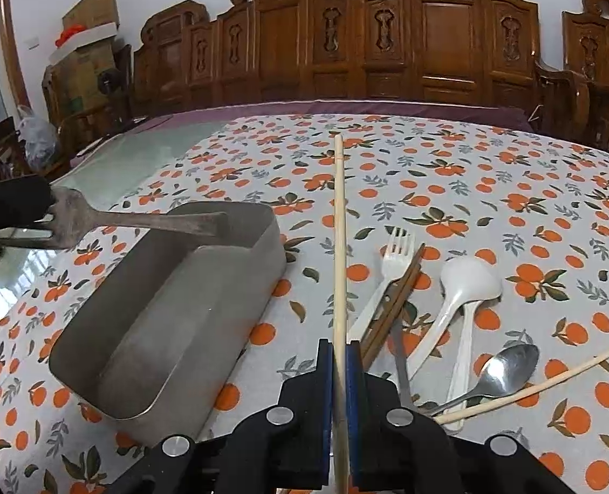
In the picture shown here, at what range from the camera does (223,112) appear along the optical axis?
135.4 centimetres

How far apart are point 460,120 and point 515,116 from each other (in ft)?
0.757

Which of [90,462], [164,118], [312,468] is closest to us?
[312,468]

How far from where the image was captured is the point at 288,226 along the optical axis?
13.98 inches

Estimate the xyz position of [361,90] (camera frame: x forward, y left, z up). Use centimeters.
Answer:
(121.1, -21.2, 62.8)

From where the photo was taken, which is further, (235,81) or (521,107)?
(235,81)

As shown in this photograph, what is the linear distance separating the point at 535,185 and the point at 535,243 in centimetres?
14.0

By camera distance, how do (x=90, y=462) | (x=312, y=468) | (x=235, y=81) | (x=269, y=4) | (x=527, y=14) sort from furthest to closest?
(x=235, y=81), (x=269, y=4), (x=527, y=14), (x=90, y=462), (x=312, y=468)

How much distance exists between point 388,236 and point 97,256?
36.5cm

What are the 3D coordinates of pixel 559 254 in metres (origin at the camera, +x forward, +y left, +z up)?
(0.256, -0.247, -0.003)

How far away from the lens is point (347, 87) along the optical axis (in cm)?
122.8

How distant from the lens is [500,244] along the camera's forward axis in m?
0.280

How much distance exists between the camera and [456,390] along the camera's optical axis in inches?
7.07

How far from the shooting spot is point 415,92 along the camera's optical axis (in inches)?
44.03

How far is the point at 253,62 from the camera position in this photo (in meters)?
1.365

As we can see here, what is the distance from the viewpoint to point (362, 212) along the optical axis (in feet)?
1.160

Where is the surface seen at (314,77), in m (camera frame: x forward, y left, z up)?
(1.274, -0.026, 0.715)

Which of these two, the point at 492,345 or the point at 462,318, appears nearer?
the point at 492,345

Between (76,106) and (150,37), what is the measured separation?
0.590 metres

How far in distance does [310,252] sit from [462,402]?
0.189m

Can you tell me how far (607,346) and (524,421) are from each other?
106 mm

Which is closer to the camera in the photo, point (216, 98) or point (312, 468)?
point (312, 468)

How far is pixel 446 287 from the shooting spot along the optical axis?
0.234 meters
